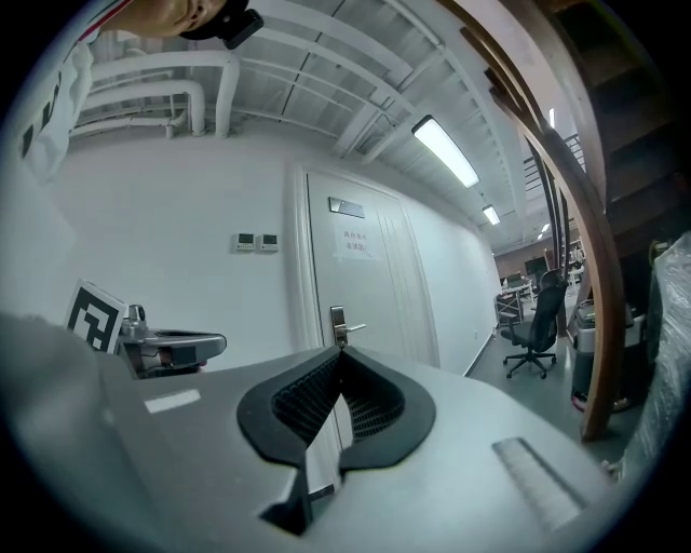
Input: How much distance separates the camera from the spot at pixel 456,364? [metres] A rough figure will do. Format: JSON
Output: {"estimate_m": 1.32}
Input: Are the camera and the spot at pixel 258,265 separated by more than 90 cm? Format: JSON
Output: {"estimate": false}
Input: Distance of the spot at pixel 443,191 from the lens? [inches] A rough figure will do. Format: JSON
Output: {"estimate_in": 81}
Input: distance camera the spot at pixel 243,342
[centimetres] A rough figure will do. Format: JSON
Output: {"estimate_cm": 57}
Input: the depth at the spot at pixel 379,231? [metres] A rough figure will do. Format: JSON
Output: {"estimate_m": 1.14}
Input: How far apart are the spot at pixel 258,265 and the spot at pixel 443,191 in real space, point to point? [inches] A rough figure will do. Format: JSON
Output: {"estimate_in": 102}
